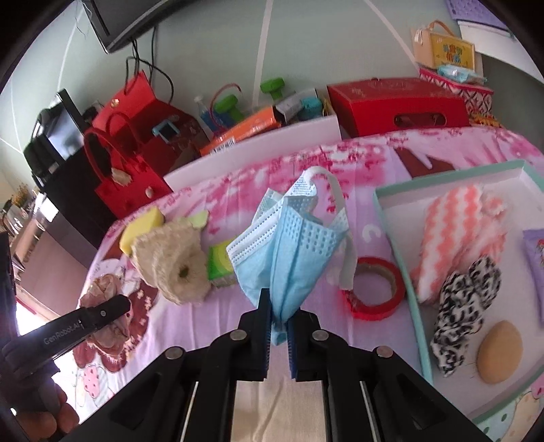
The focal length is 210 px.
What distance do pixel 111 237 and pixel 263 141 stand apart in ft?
1.411

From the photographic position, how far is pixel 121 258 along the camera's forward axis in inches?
13.21

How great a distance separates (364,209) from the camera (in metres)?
0.218

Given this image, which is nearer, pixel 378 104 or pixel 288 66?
pixel 378 104

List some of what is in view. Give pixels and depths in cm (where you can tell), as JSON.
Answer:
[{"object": "leopard-print scrunchie", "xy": [459, 306]}, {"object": "pink-and-white striped cloth", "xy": [456, 238], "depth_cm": 10.7}, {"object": "tan sponge", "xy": [498, 357]}, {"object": "blue face mask", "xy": [289, 245], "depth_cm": 8.4}, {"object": "orange box", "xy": [245, 133], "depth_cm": 38.7}, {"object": "red tape roll", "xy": [374, 289], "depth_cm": 16.1}]

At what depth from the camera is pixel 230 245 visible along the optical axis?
146 millimetres

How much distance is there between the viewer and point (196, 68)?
458 mm

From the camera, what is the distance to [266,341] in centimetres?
7.8

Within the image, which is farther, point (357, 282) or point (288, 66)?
point (288, 66)

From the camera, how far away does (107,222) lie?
1.757 feet

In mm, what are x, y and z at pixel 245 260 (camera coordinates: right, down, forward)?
(-19, 13, 132)

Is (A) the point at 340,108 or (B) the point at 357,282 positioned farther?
(A) the point at 340,108

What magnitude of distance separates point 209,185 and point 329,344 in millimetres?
371

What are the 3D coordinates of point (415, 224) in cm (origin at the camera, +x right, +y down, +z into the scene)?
(14.3, -1.6, 17.9)

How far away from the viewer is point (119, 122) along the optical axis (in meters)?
0.407

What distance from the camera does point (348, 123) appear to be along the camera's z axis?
41.1 centimetres

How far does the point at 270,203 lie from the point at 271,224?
2.0cm

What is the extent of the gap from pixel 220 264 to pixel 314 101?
515mm
